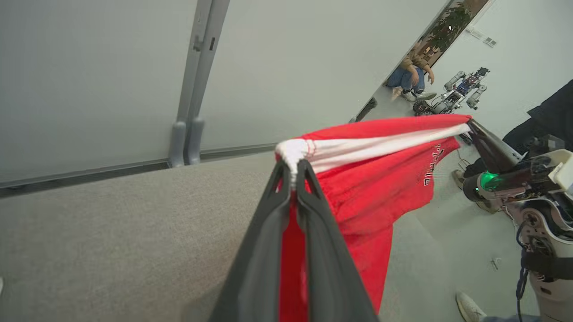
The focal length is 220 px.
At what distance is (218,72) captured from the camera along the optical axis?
0.590 metres

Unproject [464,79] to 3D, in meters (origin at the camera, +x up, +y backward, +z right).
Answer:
(0.930, -2.600, 2.202)

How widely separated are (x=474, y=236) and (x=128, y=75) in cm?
195.9

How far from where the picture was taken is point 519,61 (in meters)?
2.613

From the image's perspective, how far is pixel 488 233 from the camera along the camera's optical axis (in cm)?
149.1

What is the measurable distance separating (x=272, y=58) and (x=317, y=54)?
0.182 metres

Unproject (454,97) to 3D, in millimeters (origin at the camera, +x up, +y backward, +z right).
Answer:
(719, -2653, 2109)

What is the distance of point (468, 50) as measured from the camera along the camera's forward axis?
303.3 centimetres

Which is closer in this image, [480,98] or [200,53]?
[200,53]

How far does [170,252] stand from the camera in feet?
0.913

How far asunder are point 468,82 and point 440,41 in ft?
3.874

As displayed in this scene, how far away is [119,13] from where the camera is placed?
1.233ft

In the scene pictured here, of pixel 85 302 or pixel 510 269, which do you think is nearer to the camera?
pixel 85 302

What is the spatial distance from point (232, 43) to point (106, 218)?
470 mm

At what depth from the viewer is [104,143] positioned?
54.4cm

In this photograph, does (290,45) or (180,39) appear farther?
(290,45)

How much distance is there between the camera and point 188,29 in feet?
1.515

